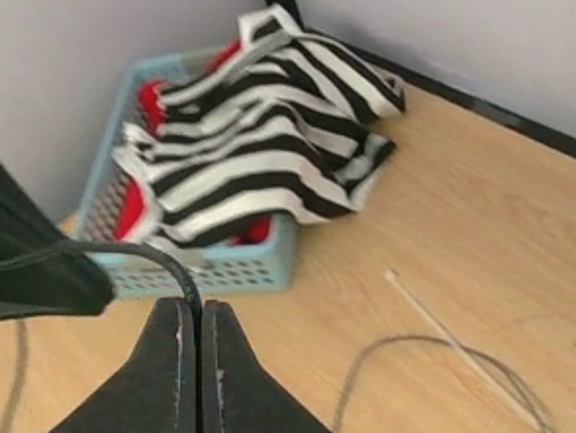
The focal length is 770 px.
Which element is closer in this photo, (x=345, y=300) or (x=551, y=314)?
(x=551, y=314)

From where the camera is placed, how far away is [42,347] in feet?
2.546

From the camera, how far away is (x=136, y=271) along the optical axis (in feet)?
2.403

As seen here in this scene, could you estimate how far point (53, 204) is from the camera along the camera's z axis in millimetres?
945

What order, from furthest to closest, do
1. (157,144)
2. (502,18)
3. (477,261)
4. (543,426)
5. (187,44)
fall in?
(187,44), (157,144), (502,18), (477,261), (543,426)

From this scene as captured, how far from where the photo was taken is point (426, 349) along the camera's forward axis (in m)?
0.662

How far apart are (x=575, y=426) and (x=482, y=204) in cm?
23.2

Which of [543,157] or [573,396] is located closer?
[573,396]

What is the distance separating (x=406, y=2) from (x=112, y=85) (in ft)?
1.172

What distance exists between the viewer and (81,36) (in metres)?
0.866

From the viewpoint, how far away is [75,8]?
845mm

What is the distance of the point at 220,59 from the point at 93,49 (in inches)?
6.16

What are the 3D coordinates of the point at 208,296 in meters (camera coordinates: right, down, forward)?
(-0.080, 0.080, 0.759)

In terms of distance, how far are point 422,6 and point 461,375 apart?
0.402m

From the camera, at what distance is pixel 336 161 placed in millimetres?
798

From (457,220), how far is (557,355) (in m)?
0.166

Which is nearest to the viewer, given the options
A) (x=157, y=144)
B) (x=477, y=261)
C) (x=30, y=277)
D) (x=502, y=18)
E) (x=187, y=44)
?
(x=30, y=277)

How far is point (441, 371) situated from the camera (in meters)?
0.646

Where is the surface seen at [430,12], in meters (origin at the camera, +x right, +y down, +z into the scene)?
(0.148, -0.216, 0.833)

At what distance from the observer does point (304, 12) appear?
102.3 cm

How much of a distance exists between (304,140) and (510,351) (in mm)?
262

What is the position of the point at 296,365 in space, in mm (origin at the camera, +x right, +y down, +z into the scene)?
(6, 132, 686)

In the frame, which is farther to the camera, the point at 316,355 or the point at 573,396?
the point at 316,355
